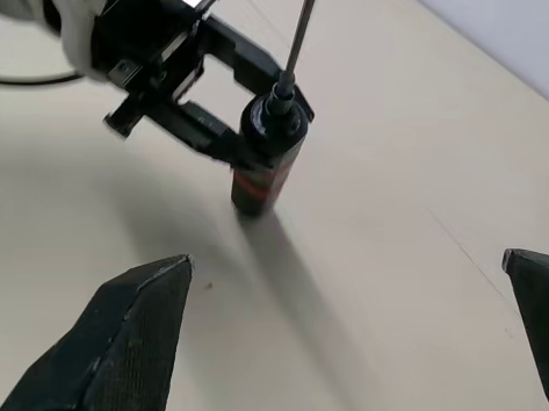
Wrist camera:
straight-line distance the screwdriver at (268, 158) to the spot at pixel (373, 379): 15.3 cm
the screwdriver at (268, 158) depth estimate: 26.3 cm
the spot at pixel (154, 267) depth estimate: 8.8 cm
deeper object, the spot at pixel (316, 295) vs the spot at pixel (248, 123): The spot at pixel (316, 295)
measured depth of the spot at pixel (255, 88): 27.6 cm
the spot at pixel (373, 379) depth estimate: 28.1 cm
the spot at pixel (279, 353)–the spot at pixel (316, 295) distance: 5.4 cm
3D dist the spot at pixel (248, 123) to the spot at pixel (326, 289): 13.6 cm
